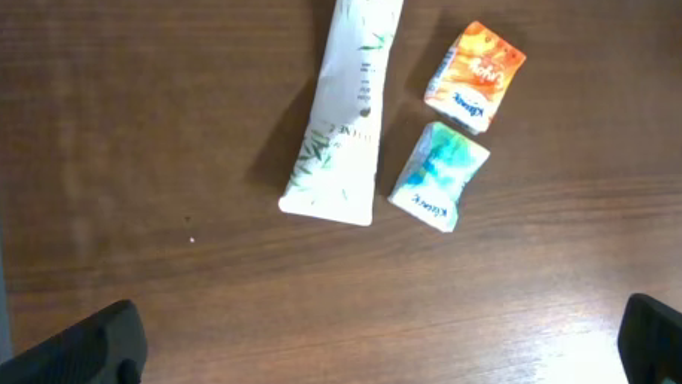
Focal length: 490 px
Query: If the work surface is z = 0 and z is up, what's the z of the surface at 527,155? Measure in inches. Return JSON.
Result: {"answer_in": 0.0}
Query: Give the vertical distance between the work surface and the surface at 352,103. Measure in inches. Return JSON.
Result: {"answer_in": 1.6}
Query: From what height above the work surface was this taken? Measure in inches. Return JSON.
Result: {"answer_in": 15.1}
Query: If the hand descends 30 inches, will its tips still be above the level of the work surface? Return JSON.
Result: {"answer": false}
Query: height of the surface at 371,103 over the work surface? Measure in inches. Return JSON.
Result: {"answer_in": 1.7}
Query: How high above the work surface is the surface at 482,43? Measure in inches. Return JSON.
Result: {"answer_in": 1.1}
